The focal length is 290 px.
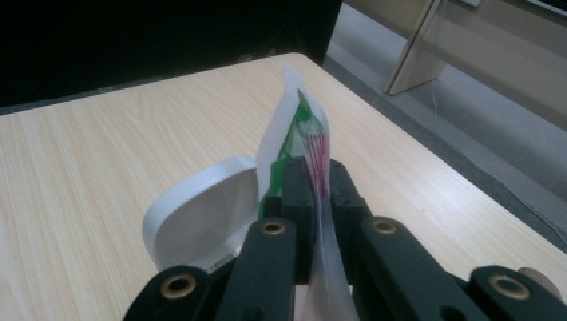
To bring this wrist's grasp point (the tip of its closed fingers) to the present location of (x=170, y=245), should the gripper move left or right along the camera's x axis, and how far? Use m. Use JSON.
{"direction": "left", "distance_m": 0.066}

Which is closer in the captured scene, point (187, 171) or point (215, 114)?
point (187, 171)

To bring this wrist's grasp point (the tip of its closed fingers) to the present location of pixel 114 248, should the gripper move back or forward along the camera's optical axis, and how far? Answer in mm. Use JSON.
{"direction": "forward", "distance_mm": 174}

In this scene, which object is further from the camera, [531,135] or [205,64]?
[531,135]

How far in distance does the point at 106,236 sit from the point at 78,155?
0.405 ft

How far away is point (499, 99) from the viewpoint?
2.104 meters

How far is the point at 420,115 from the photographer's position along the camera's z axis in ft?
5.876

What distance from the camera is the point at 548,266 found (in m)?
0.359

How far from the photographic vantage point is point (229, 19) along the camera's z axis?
0.963m

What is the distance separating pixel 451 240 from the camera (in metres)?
0.361

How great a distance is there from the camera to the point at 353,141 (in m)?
0.458

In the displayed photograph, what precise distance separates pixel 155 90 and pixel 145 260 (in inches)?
11.05

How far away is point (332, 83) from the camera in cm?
56.3

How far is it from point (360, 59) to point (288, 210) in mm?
2286

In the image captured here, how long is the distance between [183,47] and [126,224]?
0.760m

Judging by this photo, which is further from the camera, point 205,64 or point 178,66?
point 205,64

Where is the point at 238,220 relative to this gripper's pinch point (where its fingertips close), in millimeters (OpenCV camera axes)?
(-38, 32, 78)

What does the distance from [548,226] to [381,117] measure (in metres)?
1.411

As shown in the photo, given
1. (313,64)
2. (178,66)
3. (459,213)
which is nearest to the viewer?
(459,213)

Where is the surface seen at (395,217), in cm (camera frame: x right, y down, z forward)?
(14.3, 7.3, 36.9)

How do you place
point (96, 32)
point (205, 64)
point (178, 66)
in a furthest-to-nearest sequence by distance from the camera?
point (205, 64)
point (178, 66)
point (96, 32)

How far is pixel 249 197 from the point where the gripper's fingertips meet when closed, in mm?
75

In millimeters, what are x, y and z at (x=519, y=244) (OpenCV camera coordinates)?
(309, 109, 377)

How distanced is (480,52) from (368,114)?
129.6 centimetres

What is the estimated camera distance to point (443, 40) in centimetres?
152.0

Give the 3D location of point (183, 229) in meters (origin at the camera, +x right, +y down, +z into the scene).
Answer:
(-0.051, 0.035, 0.148)

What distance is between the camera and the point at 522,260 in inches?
14.14
